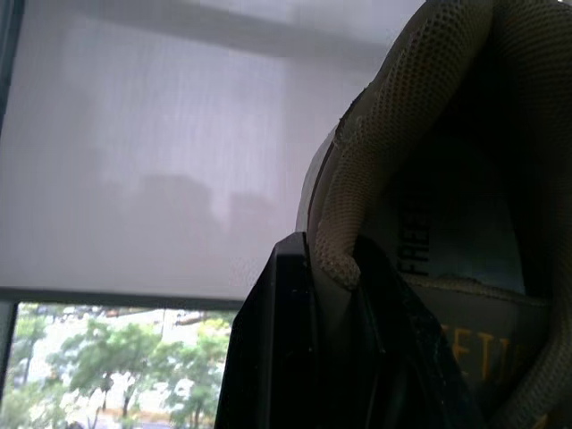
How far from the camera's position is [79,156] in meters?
0.762

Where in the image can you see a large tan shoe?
[428, 180]

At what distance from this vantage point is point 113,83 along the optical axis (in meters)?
0.782

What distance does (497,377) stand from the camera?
0.085m

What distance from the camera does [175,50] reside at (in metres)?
0.808

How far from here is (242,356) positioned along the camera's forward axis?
0.208 ft

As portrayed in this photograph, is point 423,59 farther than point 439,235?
No

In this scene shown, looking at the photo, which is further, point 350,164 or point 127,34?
point 127,34

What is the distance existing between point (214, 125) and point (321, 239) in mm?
795

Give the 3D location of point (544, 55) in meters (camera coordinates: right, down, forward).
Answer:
(0.051, -0.031, 0.069)

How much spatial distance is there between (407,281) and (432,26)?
5.6 cm

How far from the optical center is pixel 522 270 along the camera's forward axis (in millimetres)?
109

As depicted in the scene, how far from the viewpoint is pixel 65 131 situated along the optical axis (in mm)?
761

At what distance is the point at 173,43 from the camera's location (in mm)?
808

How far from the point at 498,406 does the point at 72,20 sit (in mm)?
994

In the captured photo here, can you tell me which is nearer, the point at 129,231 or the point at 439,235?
the point at 439,235

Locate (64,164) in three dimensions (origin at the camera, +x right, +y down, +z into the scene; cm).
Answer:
(-48.3, -10.8, 75.6)

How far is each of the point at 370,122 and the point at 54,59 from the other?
0.932m
